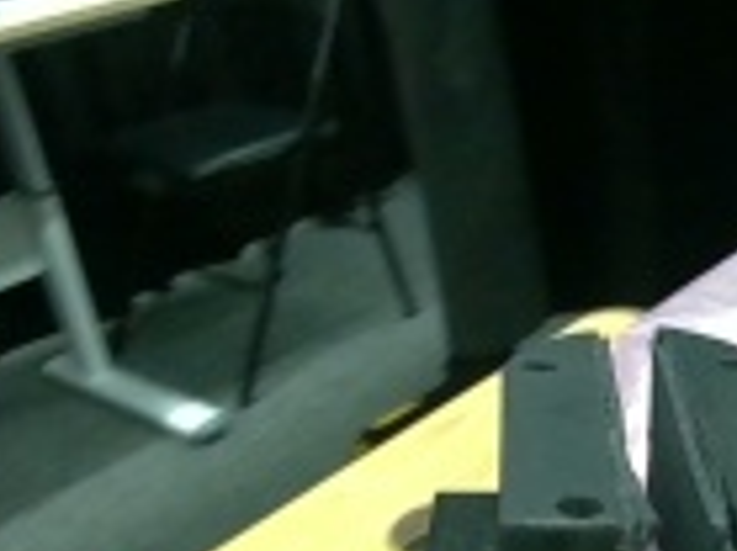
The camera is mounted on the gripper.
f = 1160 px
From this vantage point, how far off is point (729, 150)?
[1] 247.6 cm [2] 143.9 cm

[2]

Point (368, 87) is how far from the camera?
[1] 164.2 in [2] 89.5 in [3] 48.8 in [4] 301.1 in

[2]

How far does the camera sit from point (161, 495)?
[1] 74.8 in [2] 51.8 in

[1]

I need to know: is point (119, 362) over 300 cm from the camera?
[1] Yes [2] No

[2]

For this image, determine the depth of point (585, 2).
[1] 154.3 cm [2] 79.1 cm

[1]

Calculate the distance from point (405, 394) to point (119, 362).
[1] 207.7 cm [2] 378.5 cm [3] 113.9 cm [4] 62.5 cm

[4]

